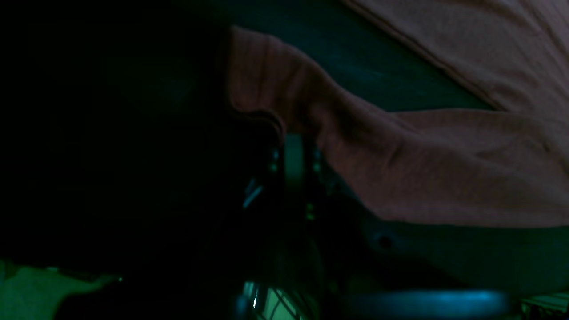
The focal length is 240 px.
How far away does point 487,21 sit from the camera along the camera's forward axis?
0.640 ft

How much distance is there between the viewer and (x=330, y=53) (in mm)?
146

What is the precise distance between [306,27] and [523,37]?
21.2cm

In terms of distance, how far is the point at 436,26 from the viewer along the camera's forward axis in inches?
6.89

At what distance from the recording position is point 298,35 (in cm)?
13.8

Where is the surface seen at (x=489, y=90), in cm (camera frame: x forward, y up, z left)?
(17.7, 5.4, -14.8)

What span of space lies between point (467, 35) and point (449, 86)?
0.175 feet

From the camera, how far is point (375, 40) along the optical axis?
0.155 m

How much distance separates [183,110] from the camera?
111 millimetres

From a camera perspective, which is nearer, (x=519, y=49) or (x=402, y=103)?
(x=402, y=103)

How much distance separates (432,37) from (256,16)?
5.04 inches

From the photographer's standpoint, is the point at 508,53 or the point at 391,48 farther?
the point at 508,53

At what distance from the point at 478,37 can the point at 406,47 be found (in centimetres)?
8.1

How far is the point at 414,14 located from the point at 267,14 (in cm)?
10.8

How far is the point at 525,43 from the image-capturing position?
0.210 m

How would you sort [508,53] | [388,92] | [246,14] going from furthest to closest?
[508,53]
[388,92]
[246,14]

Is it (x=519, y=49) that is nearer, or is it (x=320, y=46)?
(x=320, y=46)

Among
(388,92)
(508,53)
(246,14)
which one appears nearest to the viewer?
(246,14)

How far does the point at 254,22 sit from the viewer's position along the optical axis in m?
0.127

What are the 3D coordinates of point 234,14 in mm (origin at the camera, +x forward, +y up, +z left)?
(123, 75, 28)

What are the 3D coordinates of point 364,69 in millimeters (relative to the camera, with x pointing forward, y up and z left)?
(154, 59, -48)

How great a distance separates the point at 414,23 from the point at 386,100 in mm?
59

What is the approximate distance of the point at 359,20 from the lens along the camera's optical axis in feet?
0.494
